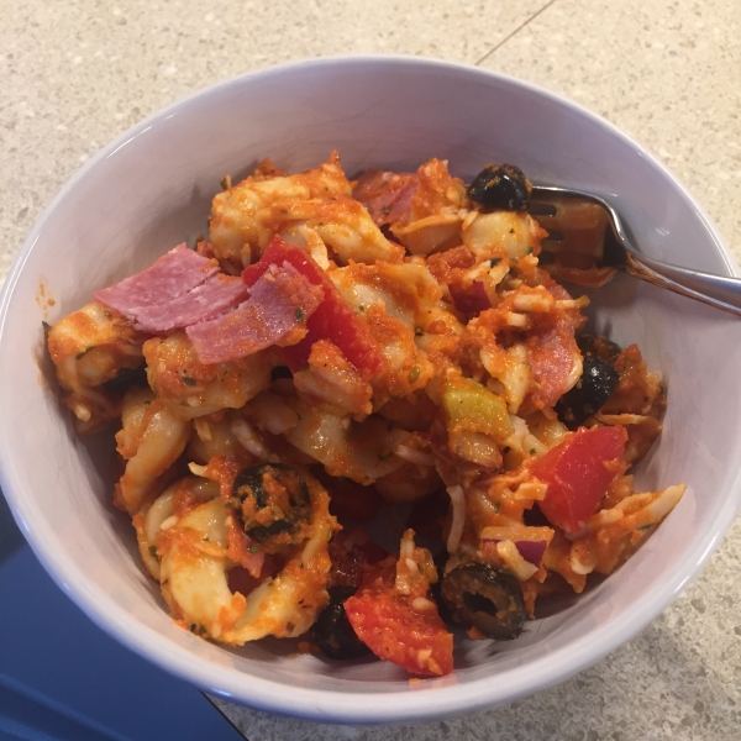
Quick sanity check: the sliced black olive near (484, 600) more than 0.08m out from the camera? yes
